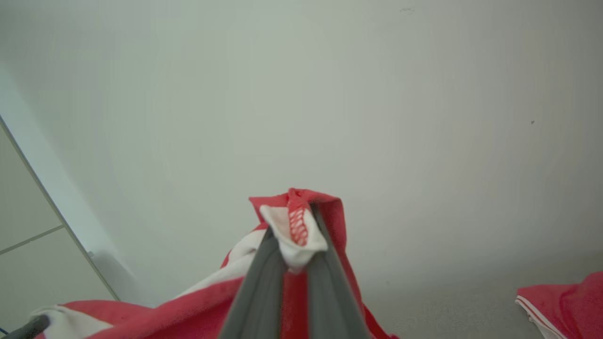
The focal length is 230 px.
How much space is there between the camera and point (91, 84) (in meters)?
0.581

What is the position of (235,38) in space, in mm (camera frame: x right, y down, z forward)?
(-145, -339, 519)

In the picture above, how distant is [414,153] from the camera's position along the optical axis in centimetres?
51.7

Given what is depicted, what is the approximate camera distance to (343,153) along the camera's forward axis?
548 millimetres

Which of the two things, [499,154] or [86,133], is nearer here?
[499,154]

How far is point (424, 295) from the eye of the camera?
439 millimetres

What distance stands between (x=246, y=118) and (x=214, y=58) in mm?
155

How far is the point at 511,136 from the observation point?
17.22 inches

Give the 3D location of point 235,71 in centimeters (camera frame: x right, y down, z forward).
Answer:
(-15.0, -27.2, 54.0)

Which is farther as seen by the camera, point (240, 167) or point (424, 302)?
point (240, 167)

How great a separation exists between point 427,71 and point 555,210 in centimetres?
37.6

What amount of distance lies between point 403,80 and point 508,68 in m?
0.185

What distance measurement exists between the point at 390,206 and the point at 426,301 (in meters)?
0.222

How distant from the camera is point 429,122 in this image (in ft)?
1.601

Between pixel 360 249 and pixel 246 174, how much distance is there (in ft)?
1.207

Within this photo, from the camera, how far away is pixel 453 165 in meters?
0.494

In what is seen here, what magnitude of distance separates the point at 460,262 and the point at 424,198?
178mm

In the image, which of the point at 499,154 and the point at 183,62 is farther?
the point at 183,62

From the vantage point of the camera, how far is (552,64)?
0.383m

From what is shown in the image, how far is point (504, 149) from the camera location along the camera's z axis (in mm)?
448

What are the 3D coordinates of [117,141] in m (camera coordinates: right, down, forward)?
(-0.520, -0.131, 0.649)
